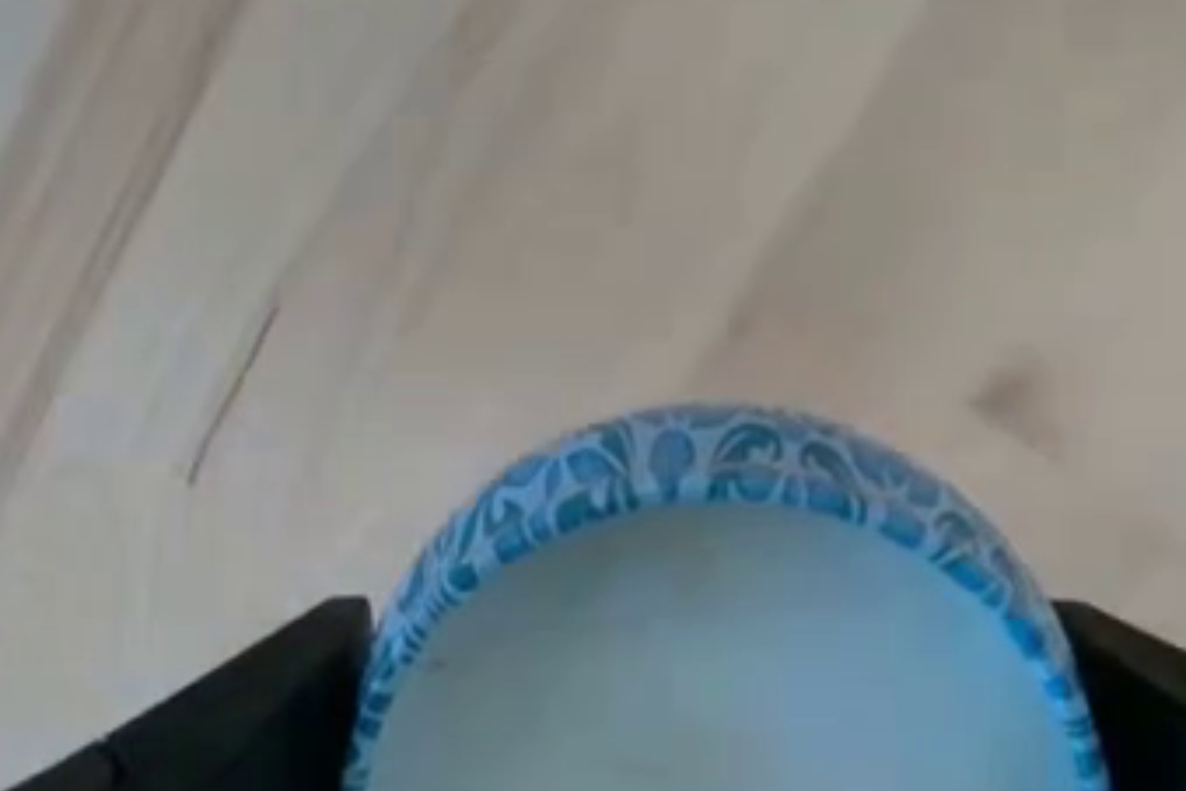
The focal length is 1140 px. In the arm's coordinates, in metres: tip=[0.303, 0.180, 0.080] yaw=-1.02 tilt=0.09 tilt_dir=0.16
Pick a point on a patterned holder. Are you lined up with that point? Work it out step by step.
Patterned holder: at (697, 453)
Going straight down, the gripper lands at: (719, 653)
Error right in the picture ≈ -0.005 m
Error up in the picture ≈ 0.026 m
Picture right, in the arm's axes = (cos(yaw), sin(yaw)) = (cos(-1.02), sin(-1.02)) = (0.523, -0.852)
Picture up, in the arm's axes = (-sin(yaw), cos(yaw)) = (0.852, 0.523)
Move = error right × picture right + error up × picture up = -0.005 × (0.523, -0.852) + 0.026 × (0.852, 0.523) = (0.020, 0.018) m
Target = tip + move = (0.303, 0.180) + (0.020, 0.018) = (0.323, 0.198) m
Length of the move = √(0.020² + 0.018²) = 0.027 m
Lined up (within 0.02 m)? 0.027 ≥ 0.02, so no
